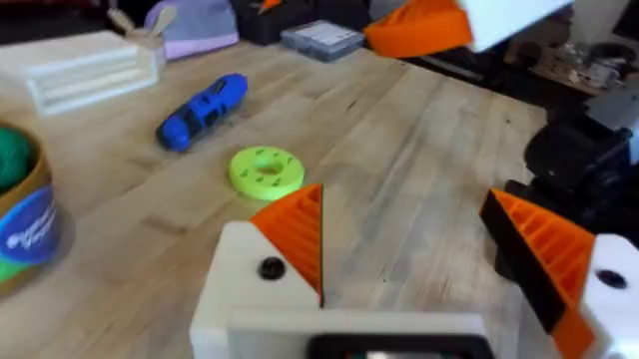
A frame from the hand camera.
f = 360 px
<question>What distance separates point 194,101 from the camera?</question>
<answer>Somewhere near 19 inches.</answer>
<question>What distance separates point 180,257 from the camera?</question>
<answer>Somewhere near 13 inches.</answer>
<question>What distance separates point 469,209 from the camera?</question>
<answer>Somewhere near 19 inches.</answer>
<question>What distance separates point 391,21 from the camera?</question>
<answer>Somewhere near 8 inches.</answer>
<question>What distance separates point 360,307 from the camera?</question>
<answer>Somewhere near 13 inches.</answer>
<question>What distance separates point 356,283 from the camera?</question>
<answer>Somewhere near 14 inches.</answer>
